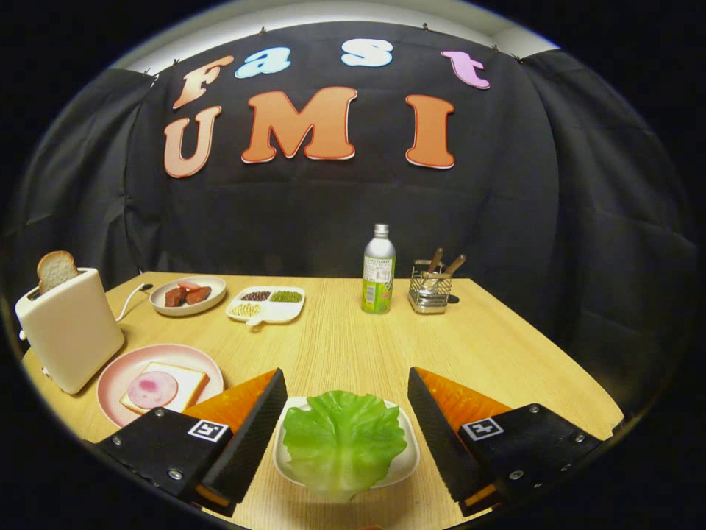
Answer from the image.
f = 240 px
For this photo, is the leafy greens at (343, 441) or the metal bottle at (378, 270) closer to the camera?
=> the leafy greens
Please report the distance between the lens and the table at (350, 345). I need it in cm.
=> 38.5 cm
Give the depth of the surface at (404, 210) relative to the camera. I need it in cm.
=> 71.7 cm
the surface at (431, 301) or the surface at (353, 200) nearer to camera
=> the surface at (431, 301)
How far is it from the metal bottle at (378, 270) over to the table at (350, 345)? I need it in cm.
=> 17.1 cm
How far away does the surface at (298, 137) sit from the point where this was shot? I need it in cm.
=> 64.2 cm
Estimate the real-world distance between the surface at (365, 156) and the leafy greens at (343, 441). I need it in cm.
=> 75.3 cm
